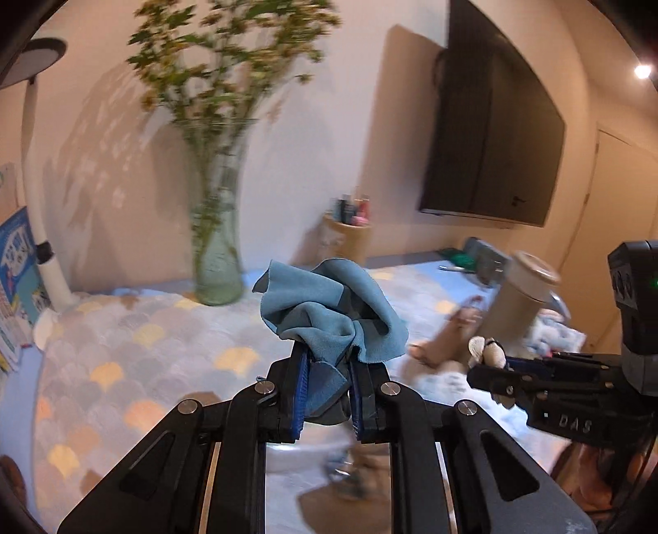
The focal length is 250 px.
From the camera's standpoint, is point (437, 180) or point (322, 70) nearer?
point (322, 70)

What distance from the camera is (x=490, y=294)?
0.541m

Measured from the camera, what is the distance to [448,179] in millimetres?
447

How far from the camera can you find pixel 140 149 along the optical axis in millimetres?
278

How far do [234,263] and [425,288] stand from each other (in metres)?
0.378

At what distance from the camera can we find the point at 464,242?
0.702m

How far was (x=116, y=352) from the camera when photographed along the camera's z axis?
24.7 centimetres

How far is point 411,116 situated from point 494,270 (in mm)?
417

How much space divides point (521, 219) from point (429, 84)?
598mm

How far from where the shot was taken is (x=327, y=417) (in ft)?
0.340

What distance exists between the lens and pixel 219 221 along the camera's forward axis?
347 millimetres

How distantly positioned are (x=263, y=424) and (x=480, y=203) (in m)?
0.660

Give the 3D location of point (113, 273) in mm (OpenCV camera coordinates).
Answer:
(-395, -1, 347)

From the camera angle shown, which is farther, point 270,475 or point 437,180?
point 437,180

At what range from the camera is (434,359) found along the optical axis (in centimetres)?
31.3

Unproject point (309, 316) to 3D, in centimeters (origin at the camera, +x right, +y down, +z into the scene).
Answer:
(-0.6, 1.7, 10.0)

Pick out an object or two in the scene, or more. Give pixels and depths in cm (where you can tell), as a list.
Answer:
- crumpled blue cloth (330, 307)
- patterned table mat (135, 349): 26.2 cm

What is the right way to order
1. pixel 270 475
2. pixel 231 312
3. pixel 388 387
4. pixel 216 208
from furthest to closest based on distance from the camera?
pixel 231 312 → pixel 216 208 → pixel 270 475 → pixel 388 387
